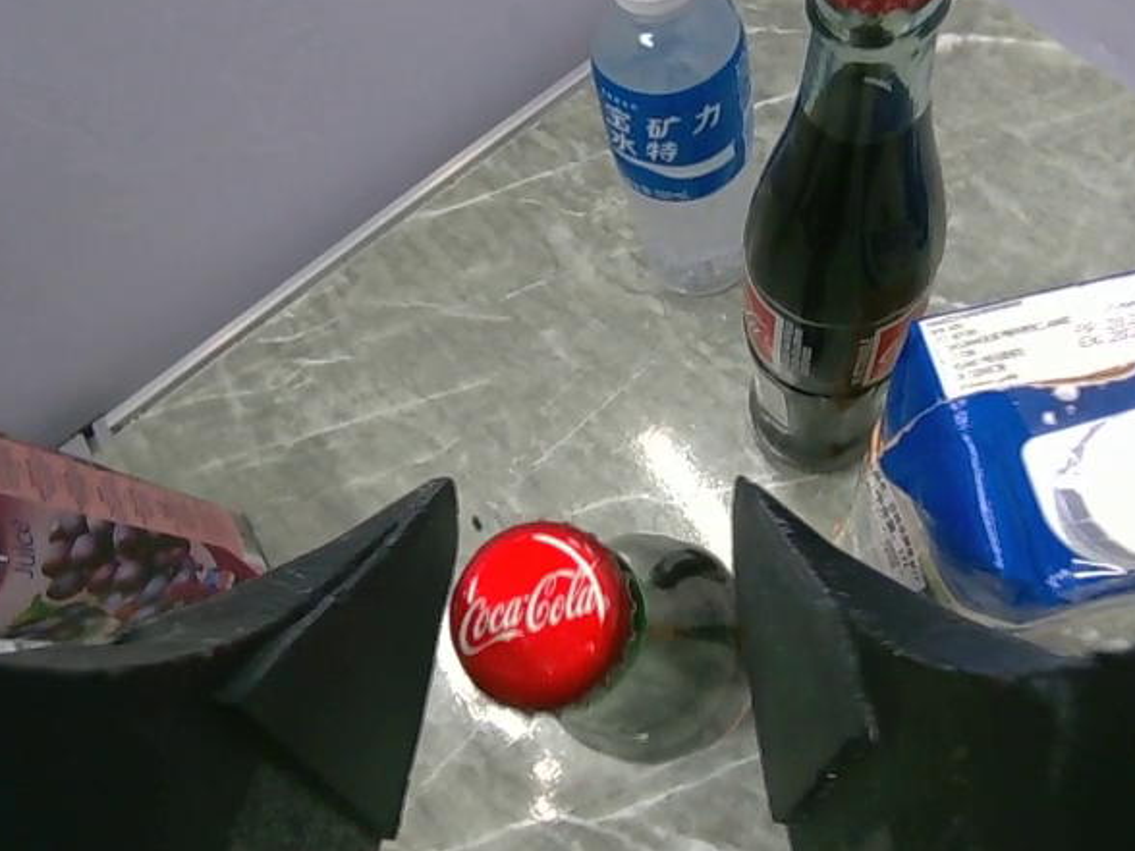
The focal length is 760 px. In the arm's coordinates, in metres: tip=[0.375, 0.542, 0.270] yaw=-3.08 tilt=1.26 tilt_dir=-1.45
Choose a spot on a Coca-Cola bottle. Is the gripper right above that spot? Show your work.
Coca-Cola bottle: at (844, 234)
Spot straight below the gripper: (624, 538)
Offset right in the picture: about 0.059 m
Offset up in the picture: about 0.079 m
Picture right, in the arm's axes = (cos(yaw), sin(yaw)) = (cos(-3.08), sin(-3.08)) = (-0.998, -0.062)
Picture up, in the arm's axes = (-sin(yaw), cos(yaw)) = (0.062, -0.998)
Move = offset right * picture right + offset up * picture up = 0.059 * (-0.998, -0.062) + 0.079 * (0.062, -0.998) = (-0.054, -0.082) m
Goal = tip + move = (0.375, 0.542) + (-0.054, -0.082) = (0.321, 0.460) m
Distance to move = sqrt((-0.054)^2 + (-0.082)^2) = 0.098 m
Lined up (within 0.02 m)? 0.098 >= 0.02, so no
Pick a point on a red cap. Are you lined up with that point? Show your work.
Red cap: at (539, 616)
Spot straight below the gripper: (624, 538)
Offset right in the picture: about 0.001 m
Offset up in the picture: about -0.026 m
Picture right, in the arm's axes = (cos(yaw), sin(yaw)) = (cos(-3.08), sin(-3.08)) = (-0.998, -0.062)
Picture up, in the arm's axes = (-sin(yaw), cos(yaw)) = (0.062, -0.998)
Move = offset right * picture right + offset up * picture up = 0.001 * (-0.998, -0.062) + (-0.026) * (0.062, -0.998) = (-0.003, 0.026) m
Goal = tip + move = (0.375, 0.542) + (-0.003, 0.026) = (0.372, 0.568) m
Distance to move = sqrt((-0.003)^2 + 0.026^2) = 0.026 m
Lined up (within 0.02 m)? 0.026 >= 0.02, so no
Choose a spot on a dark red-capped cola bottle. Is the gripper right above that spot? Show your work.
Dark red-capped cola bottle: at (609, 635)
Spot straight below the gripper: (624, 538)
Offset right in the picture: about 0.011 m
Offset up in the picture: about -0.029 m
Picture right, in the arm's axes = (cos(yaw), sin(yaw)) = (cos(-3.08), sin(-3.08)) = (-0.998, -0.062)
Picture up, in the arm's axes = (-sin(yaw), cos(yaw)) = (0.062, -0.998)
Move = offset right * picture right + offset up * picture up = 0.011 * (-0.998, -0.062) + (-0.029) * (0.062, -0.998) = (-0.013, 0.028) m
Goal = tip + move = (0.375, 0.542) + (-0.013, 0.028) = (0.362, 0.570) m
Distance to move = sqrt((-0.013)^2 + 0.028^2) = 0.031 m
Lined up (within 0.02 m)? 0.031 >= 0.02, so no
